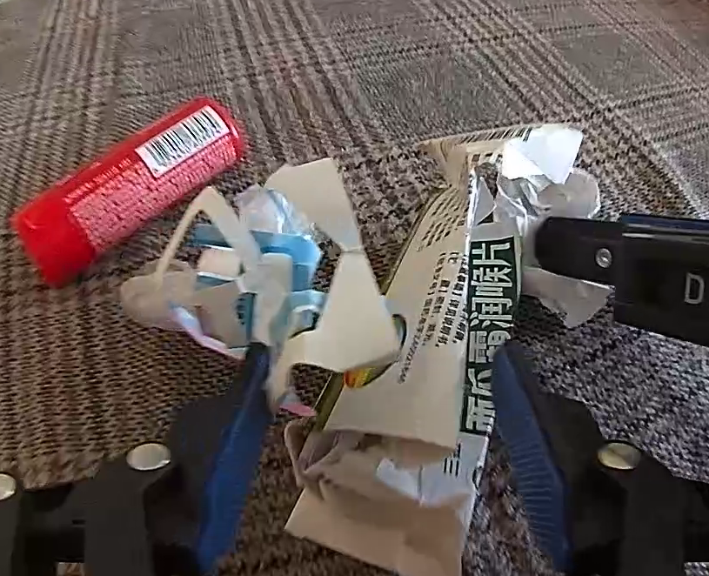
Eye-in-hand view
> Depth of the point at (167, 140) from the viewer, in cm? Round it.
approx. 18 cm
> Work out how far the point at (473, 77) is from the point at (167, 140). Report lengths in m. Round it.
approx. 0.15 m
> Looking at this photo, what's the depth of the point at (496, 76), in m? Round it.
approx. 0.25 m
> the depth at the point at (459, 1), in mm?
approx. 298 mm
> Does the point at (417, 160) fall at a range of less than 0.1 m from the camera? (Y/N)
N
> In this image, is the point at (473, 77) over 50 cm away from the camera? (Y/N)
N
